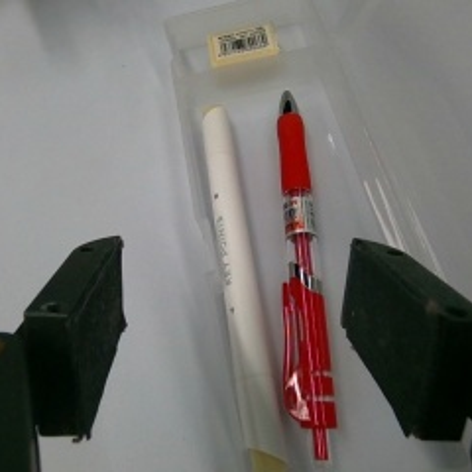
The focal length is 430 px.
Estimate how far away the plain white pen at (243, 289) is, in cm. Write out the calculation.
Physical size ≈ 1.2 cm
Opposite edges: (224, 293), (257, 287)
Apparent size = √((257 - 224)² + (293 - 287)²) = 34 px
Distance from the camera = focal length × physical size / apparent size = 430 × 1.2 / 34 = 15.2 cm
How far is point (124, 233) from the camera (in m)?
0.186
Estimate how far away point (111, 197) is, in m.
0.195
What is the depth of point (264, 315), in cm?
15.6
